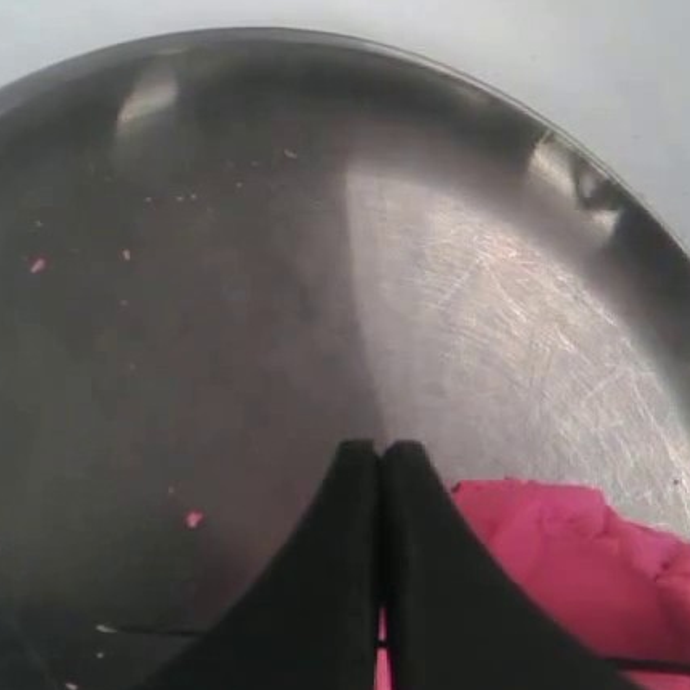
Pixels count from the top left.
Measured in the wrist cam image, the plate at (x=183, y=262)'s vertical distance from the end effector's aim line is 0.024 metres up.
The side-to-side move that centers the gripper on the plate at (x=183, y=262) is 0.038 metres left.
The approach-axis offset between the TCP and the plate at (x=183, y=262) is 0.041 metres.
